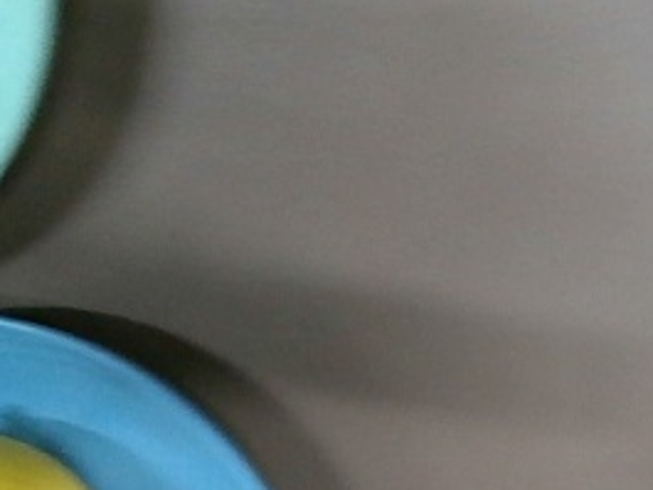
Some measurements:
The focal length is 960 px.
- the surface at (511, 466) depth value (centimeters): 28.3
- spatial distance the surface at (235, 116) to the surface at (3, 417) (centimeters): 12.0
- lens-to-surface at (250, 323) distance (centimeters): 29.5
